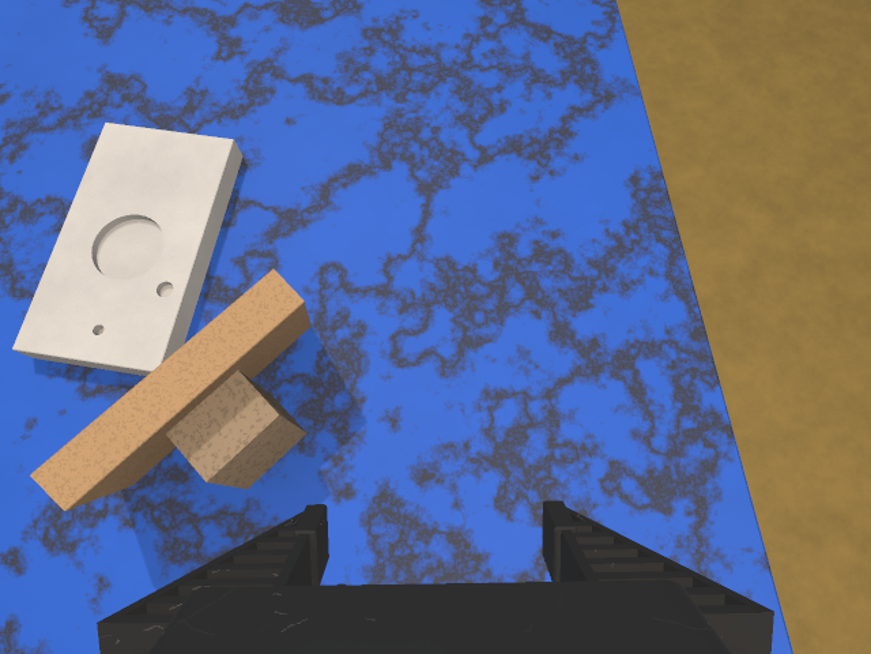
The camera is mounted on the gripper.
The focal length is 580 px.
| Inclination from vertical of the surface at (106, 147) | 90 degrees |
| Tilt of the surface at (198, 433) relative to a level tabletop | 0 degrees |
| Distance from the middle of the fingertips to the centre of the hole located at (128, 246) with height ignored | 24 cm |
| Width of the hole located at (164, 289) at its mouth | 1 cm |
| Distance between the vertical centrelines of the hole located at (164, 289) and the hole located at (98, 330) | 4 cm |
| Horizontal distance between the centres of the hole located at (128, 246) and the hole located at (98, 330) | 5 cm |
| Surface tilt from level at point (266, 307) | 15 degrees |
